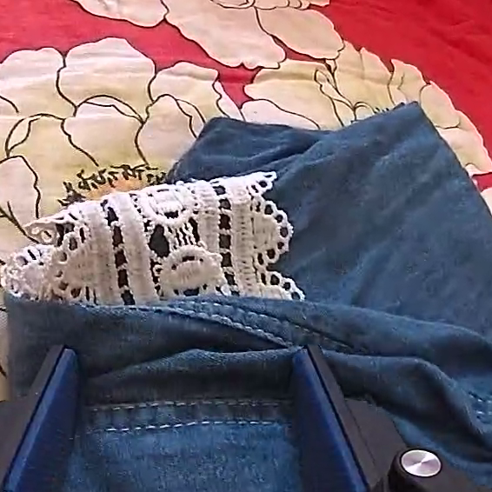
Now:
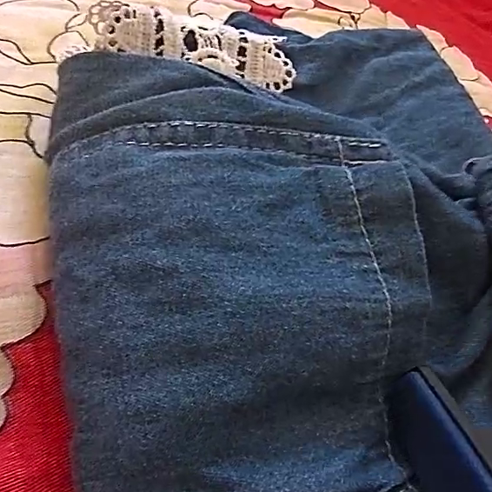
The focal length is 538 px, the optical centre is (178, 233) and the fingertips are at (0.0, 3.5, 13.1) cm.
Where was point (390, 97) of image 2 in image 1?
[397, 211]
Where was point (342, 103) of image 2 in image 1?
[347, 236]
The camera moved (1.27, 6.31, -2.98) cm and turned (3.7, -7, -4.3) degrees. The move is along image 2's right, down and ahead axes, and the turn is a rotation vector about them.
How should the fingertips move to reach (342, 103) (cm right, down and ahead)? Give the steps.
Match in image 1: (347, 236)
Lens distortion: large, but it has little effect on this depth
Corrected for the turn = (347, 236) rotated by (-3.7, 7, 4.3) degrees = (421, 288)
Shift in y = 288 − 103 = 185 px
Pixels from centre = 288 − 233 = 55 px
Depth = (focal length × move down − pixels from centre × move ahead) / shift = (538 × 6.31 − 55 × (-2.98)) / 185 = (3394.78 − (-163.9)) / 185 = 3558.68 / 185 = 19.2 cm
Right of the camera ≈ 6.2 cm
Down from the camera ≈ -4.9 cm
From the fingertips = (right, down, depth) − fingertips = (6.2, -4.9, 19.2) − (0.0, 3.5, 13.1) = (6.2, -8.4, 6.1) cm
Between the fingers? no
